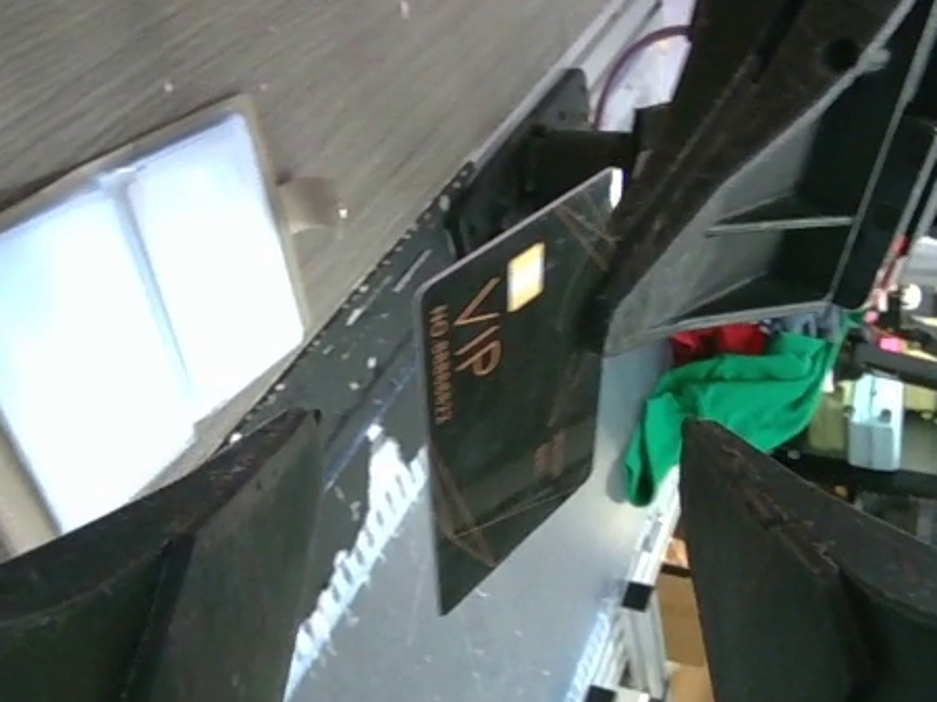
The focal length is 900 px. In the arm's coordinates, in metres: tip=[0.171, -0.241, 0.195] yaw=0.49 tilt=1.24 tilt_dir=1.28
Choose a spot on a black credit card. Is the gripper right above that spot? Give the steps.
Black credit card: pixel (514, 385)
Going straight down, the gripper lands at: (444, 408)
Error right in the image ≈ 0.020 m
Error up in the image ≈ 0.001 m
Image right, in the arm's axes = (cos(yaw), sin(yaw)) = (cos(0.49), sin(0.49)) = (0.882, 0.471)
Image up, in the arm's axes = (-sin(yaw), cos(yaw)) = (-0.471, 0.882)
Move = error right · image right + error up · image up = 0.020 · (0.882, 0.471) + 0.001 · (-0.471, 0.882) = (0.017, 0.010) m
Target = tip + move = (0.171, -0.241) + (0.017, 0.010) = (0.188, -0.231) m
Length of the move = √(0.017² + 0.010²) = 0.01972 m
Lined up (within 0.02 m)? 0.01972 < 0.02, so yes
